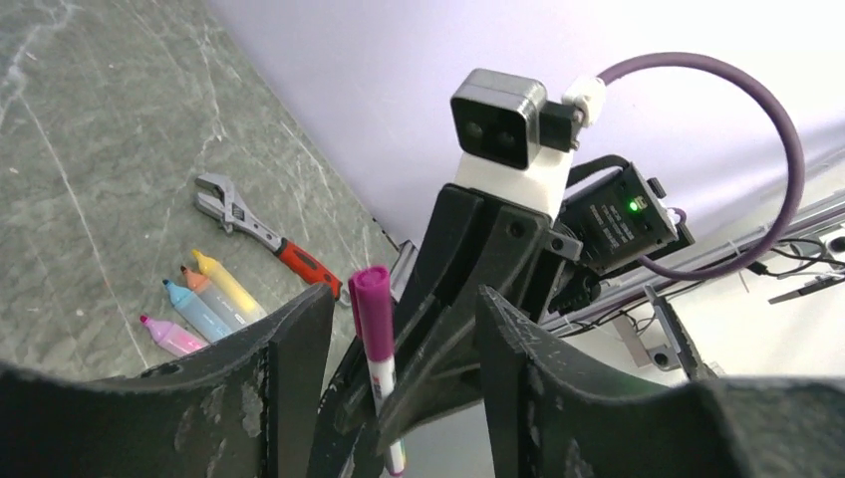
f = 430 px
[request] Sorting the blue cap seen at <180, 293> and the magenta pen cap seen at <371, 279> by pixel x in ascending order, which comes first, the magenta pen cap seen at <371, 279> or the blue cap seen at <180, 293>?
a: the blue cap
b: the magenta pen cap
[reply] a
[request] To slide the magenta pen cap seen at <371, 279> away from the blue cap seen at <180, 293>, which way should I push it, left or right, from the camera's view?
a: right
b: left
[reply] a
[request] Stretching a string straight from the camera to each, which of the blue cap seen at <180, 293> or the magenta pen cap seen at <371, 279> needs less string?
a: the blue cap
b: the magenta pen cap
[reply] b
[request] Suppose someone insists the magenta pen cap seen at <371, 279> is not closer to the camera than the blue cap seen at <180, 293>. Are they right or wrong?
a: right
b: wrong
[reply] b
